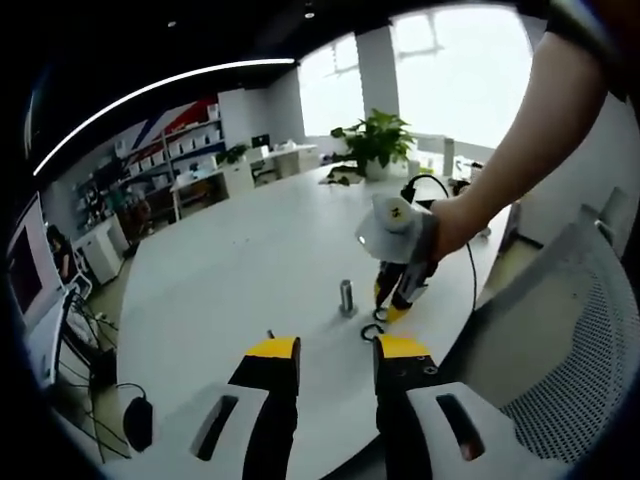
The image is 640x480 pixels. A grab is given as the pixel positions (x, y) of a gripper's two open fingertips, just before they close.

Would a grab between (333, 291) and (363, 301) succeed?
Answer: Yes

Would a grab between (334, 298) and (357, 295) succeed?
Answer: Yes

